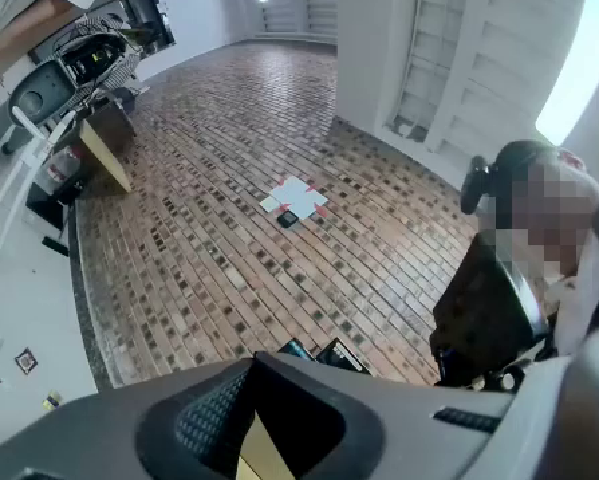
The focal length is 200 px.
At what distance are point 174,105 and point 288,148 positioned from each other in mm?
2015

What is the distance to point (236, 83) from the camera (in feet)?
7.52

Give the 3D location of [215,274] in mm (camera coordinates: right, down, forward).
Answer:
(-415, 169, 931)

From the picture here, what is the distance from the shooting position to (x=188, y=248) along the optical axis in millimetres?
1004

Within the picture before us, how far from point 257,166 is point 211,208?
44.2cm

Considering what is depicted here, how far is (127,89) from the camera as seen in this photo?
2056 millimetres

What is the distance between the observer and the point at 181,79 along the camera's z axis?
9.184 feet

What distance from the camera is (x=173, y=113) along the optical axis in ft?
6.45

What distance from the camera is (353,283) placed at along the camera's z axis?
3.050 feet

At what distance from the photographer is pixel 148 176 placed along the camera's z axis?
134.6 centimetres

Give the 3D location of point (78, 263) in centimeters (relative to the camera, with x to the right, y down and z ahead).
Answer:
(-154.7, 13.9, 90.1)

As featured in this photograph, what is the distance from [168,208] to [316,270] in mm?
1033

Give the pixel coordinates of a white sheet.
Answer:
(295, 195)

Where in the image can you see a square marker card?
(26,362)

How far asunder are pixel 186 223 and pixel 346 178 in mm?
1018

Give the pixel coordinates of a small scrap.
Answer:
(50, 400)

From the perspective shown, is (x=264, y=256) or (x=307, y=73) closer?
(x=264, y=256)

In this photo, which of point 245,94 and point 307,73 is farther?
point 307,73

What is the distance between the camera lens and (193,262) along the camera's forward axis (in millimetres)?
963

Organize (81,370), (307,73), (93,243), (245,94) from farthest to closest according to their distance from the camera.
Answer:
(307,73) → (245,94) → (93,243) → (81,370)
